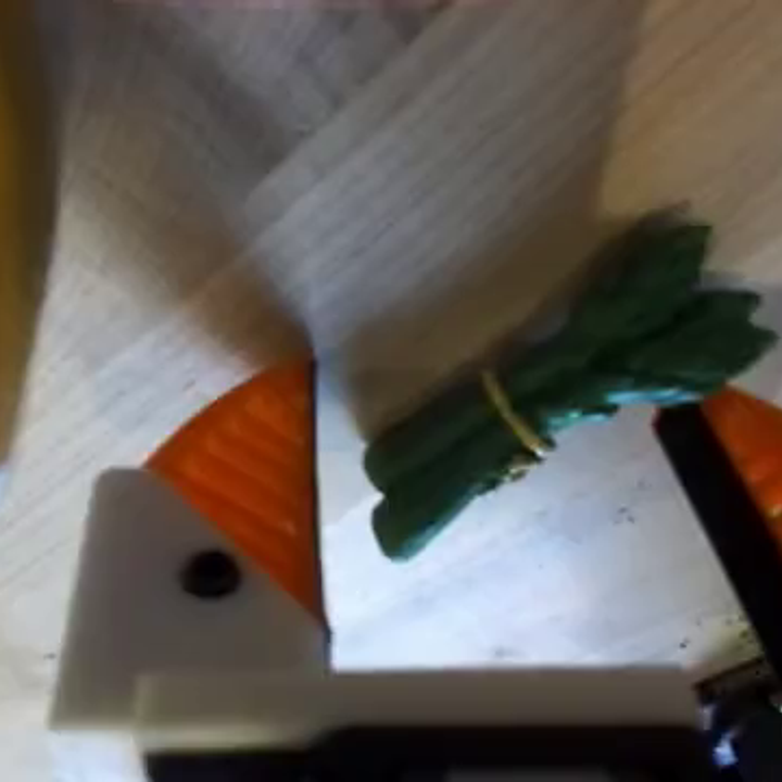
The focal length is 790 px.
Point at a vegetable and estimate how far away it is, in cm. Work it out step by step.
Position in the image: (659, 337)
Edges: (374, 523), (704, 289)
Span in the image = √((704 − 374)² + (523 − 289)²) = 405 px
Actual span ≈ 9.1 cm
Depth = focal length × actual span / span in the image = 790 × 9.1 / 405 = 17.8 cm
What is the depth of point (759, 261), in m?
0.184
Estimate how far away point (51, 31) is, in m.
0.137
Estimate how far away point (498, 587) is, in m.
0.251
